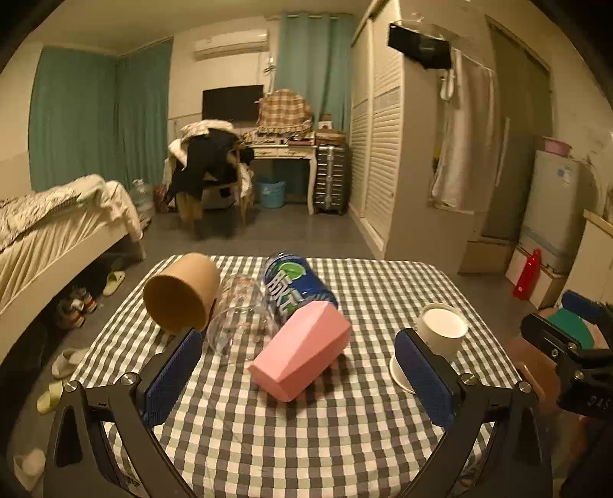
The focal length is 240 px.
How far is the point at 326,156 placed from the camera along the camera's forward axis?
2.149 m

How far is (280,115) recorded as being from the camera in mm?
2202

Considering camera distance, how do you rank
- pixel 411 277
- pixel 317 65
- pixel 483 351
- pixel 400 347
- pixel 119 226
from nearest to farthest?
1. pixel 400 347
2. pixel 483 351
3. pixel 411 277
4. pixel 119 226
5. pixel 317 65

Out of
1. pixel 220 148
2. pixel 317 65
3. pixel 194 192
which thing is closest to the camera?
pixel 220 148

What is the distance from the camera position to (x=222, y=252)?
163.9 centimetres

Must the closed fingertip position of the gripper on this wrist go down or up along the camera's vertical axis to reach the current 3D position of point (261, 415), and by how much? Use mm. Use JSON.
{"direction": "down", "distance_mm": 108}

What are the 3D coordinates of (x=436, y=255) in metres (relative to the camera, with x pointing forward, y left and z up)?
(1.359, -0.905, 0.047)

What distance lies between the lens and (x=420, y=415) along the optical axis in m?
0.178

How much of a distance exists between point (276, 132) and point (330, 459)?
8.557ft

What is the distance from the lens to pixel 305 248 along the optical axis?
174.0 cm

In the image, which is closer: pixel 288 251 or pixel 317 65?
pixel 288 251

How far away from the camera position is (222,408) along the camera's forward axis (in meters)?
0.187

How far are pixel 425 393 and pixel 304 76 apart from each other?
2.969 metres

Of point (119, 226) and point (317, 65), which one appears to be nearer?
point (119, 226)

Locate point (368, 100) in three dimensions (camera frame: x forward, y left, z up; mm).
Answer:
(1603, -599, 1377)

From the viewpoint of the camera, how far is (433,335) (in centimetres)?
18.1

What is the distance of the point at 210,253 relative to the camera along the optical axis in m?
1.618

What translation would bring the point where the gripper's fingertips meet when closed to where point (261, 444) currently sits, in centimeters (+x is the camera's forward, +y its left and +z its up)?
(2.8, 3.2, -12.4)

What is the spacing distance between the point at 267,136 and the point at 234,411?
2548 mm

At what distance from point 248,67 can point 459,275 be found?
119.06 inches

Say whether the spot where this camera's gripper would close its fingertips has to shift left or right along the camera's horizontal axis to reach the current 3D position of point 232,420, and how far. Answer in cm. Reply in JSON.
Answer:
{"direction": "left", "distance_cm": 6.0}

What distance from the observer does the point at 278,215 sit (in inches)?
93.95

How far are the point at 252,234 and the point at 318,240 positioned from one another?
55.5 centimetres

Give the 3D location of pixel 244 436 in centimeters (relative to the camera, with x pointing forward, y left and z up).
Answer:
(16.3, 4.8, -15.5)

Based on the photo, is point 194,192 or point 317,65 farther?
point 317,65

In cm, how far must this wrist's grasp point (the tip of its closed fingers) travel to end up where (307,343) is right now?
8.5

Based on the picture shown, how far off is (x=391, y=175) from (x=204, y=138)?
1269 mm
